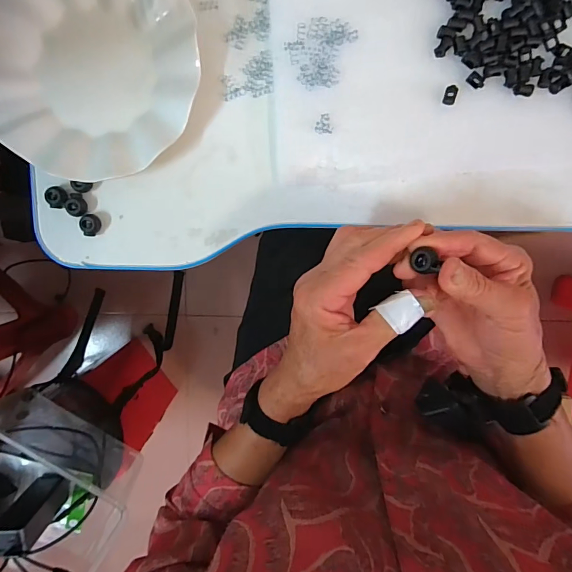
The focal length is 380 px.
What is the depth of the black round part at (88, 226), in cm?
34.8
